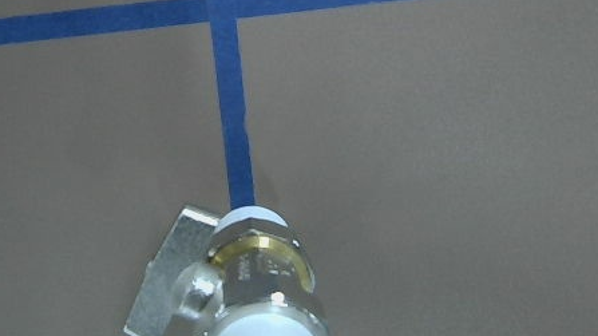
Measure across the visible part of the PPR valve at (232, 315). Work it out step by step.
Physical span ≈ 6.4 cm
Edges: (130, 315), (323, 315)
Span in pixels = 323 − 130 = 193 px
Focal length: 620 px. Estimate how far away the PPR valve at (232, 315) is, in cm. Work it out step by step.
Distance = focal length × physical span ÷ span in pixels = 620 × 6.4 ÷ 193 = 20.6 cm
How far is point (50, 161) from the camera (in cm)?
24.6
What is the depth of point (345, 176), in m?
0.247
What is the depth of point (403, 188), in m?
0.248
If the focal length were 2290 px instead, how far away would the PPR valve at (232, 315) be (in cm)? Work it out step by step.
Distance = focal length × physical span ÷ span in pixels = 2290 × 6.4 ÷ 193 = 75.9 cm
